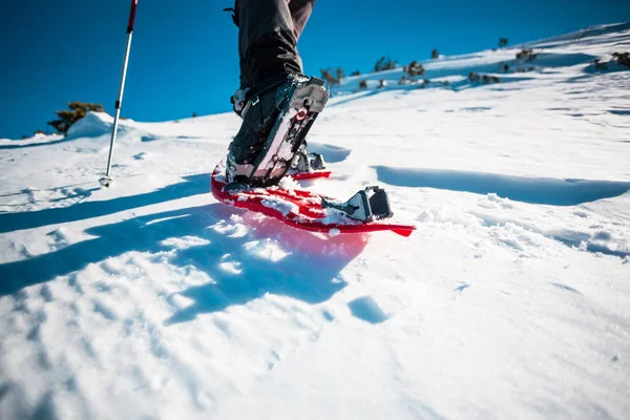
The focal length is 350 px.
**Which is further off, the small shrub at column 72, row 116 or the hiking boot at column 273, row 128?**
Probably the small shrub.

